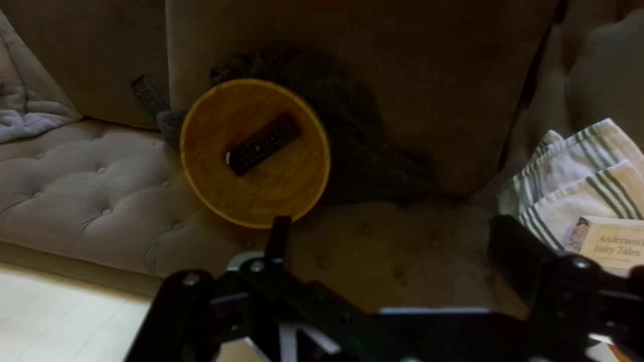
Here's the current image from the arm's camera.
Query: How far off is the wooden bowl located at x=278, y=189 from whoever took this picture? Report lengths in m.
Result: 0.779 metres.
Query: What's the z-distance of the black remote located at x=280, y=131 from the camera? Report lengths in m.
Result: 0.742 metres.
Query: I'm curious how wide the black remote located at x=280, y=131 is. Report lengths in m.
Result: 0.054 metres.
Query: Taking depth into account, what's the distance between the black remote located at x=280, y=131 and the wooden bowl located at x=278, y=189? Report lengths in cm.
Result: 12.3 centimetres.
